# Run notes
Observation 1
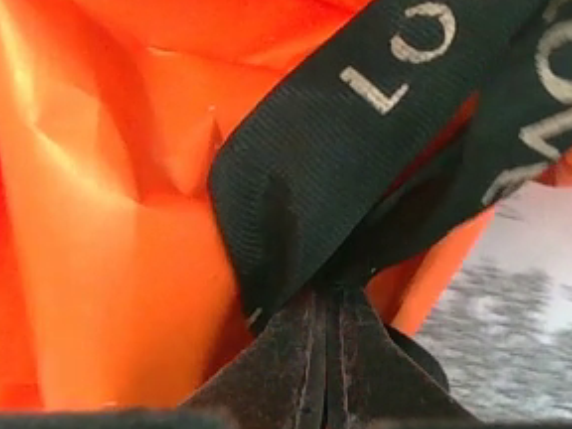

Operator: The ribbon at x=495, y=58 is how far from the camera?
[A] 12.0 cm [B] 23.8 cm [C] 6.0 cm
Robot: A
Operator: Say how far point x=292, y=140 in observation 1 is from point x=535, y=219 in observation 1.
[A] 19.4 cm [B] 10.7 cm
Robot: B
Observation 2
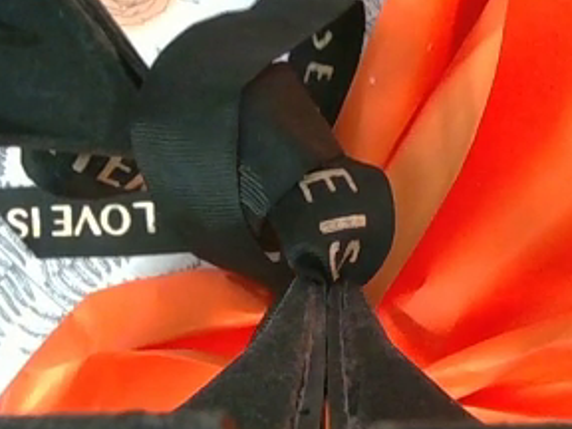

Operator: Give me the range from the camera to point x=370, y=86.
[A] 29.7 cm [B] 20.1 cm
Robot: B
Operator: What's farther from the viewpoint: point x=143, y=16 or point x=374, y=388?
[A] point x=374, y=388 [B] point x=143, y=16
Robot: B
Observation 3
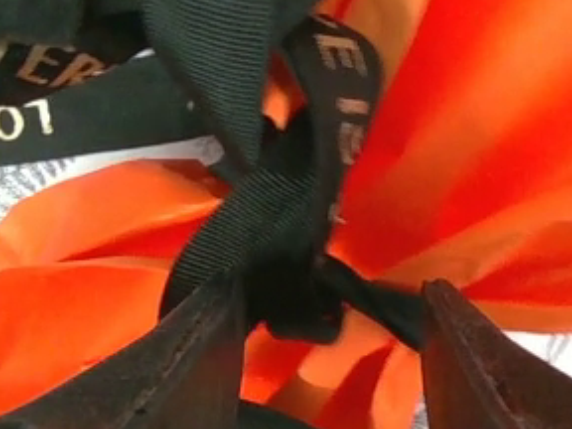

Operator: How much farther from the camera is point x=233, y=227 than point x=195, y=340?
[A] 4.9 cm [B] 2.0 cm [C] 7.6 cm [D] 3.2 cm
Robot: D
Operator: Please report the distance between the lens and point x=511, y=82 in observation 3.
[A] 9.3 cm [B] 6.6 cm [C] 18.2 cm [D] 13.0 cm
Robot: C
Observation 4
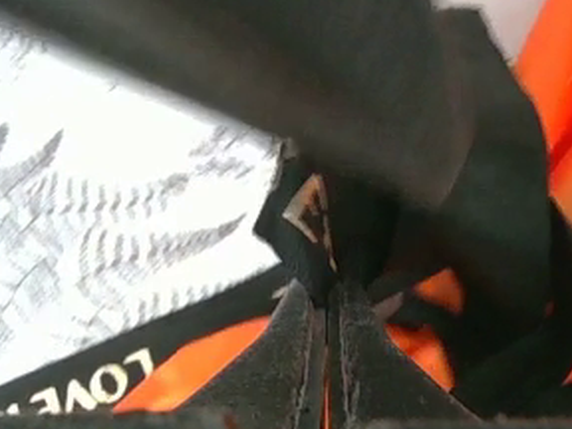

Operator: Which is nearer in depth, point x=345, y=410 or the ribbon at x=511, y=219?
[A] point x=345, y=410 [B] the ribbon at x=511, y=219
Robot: A
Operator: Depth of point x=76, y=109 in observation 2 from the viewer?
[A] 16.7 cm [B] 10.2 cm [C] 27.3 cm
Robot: A
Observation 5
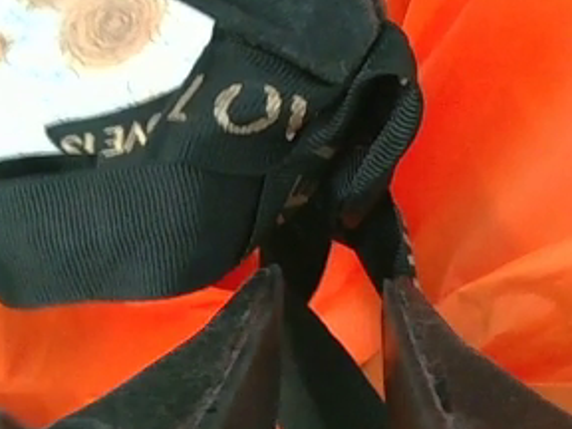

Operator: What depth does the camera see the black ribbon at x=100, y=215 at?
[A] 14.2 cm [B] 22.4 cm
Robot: A
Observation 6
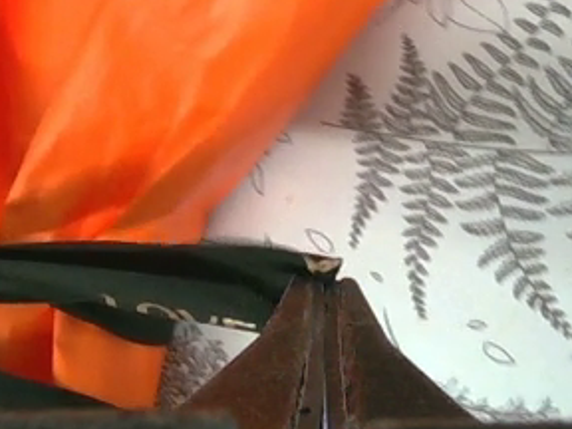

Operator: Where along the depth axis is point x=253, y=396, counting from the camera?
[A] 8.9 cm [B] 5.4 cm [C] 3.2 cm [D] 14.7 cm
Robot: A
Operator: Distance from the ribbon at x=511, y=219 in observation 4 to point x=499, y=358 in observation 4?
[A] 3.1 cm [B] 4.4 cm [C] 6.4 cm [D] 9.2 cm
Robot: A
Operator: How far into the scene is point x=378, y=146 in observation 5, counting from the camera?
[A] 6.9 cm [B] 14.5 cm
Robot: B
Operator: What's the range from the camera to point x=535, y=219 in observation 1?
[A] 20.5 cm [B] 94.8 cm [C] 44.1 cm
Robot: A
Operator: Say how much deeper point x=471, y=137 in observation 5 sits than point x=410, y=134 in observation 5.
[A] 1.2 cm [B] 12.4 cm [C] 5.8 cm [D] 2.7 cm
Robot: C
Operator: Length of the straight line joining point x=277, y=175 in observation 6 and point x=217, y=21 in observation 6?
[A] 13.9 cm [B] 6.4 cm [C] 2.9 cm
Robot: B
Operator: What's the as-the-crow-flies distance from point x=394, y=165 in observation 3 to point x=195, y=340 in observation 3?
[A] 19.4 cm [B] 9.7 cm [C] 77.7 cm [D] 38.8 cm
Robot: B
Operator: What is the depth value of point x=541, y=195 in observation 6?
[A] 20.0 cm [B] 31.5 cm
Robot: A
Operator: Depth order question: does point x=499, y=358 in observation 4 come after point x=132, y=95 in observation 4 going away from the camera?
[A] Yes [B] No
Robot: B
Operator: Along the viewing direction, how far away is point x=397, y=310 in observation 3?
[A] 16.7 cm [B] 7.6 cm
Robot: A
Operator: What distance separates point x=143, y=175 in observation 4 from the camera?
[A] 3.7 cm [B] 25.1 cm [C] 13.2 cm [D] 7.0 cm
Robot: B
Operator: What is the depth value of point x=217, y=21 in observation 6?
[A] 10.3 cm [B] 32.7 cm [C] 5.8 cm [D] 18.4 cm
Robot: D
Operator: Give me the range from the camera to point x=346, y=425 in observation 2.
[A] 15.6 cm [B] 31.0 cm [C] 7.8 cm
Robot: C
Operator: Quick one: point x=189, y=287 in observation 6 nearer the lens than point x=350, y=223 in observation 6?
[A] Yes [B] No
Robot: A
